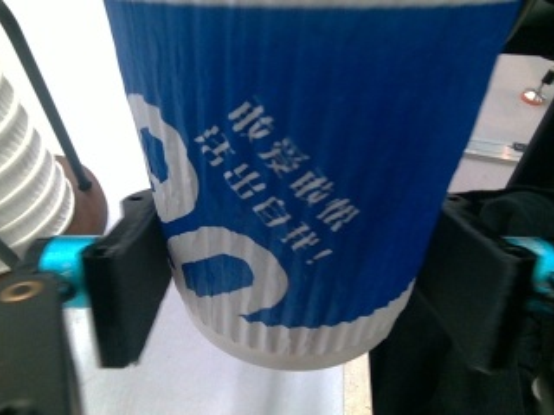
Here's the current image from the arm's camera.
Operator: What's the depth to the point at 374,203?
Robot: 6.0cm
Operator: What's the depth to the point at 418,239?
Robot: 7.2cm
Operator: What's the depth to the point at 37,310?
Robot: 5.9cm
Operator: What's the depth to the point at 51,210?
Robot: 19.6cm
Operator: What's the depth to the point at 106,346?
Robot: 7.4cm
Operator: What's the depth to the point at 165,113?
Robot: 5.7cm
